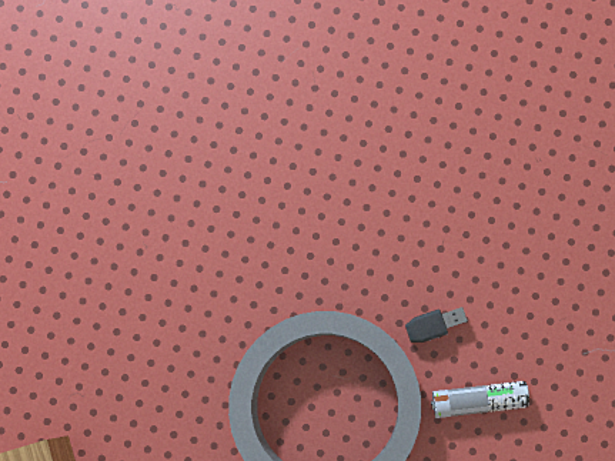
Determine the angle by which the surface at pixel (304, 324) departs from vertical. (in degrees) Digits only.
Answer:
90
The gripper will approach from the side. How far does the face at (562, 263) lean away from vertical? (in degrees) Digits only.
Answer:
90
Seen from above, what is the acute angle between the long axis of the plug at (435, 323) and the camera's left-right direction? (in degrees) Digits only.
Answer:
18
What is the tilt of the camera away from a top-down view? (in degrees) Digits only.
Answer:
10
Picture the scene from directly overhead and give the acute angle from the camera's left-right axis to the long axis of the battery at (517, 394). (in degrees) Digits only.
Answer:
6
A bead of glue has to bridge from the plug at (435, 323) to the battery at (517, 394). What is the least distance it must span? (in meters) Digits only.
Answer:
0.027
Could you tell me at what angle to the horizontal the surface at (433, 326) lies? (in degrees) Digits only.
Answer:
1
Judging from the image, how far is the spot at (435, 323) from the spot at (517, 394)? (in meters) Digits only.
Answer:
0.057
